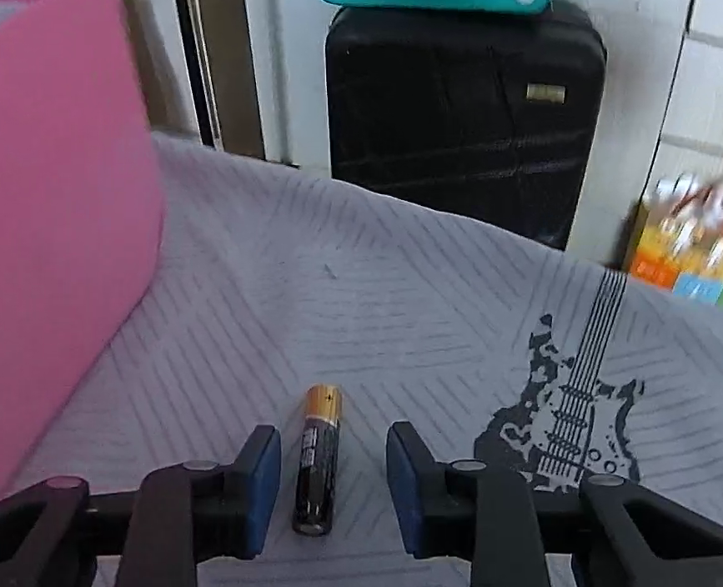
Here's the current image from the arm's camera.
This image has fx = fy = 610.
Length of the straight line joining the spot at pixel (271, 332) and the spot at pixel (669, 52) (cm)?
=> 89.4 cm.
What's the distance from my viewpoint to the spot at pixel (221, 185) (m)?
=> 0.242 m.
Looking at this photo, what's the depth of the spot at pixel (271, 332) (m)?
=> 0.195 m.
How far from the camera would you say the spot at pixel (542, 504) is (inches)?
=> 3.6 in.
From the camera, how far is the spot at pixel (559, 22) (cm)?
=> 71.6 cm.
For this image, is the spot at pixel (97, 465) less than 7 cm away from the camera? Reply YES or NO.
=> NO.
